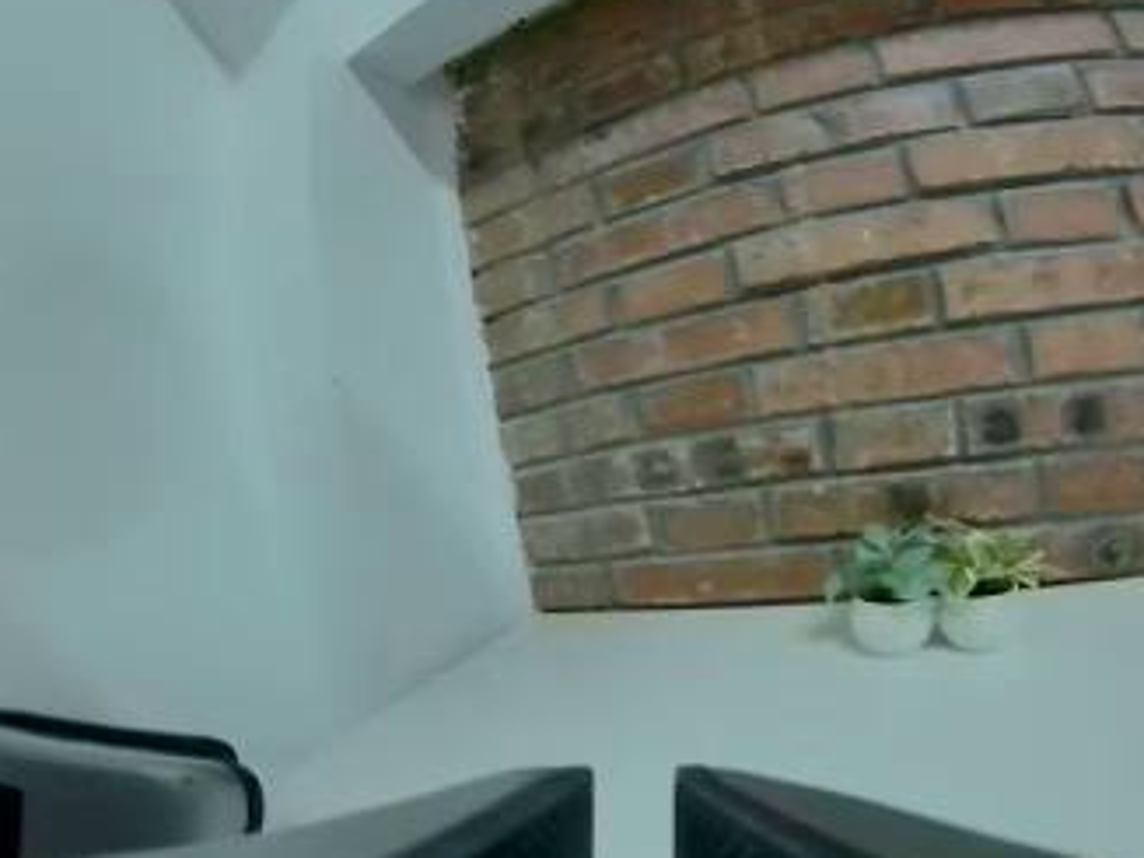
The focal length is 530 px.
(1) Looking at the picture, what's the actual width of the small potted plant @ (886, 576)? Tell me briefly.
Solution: The small potted plant @ (886, 576) is roughly 71 mm across.
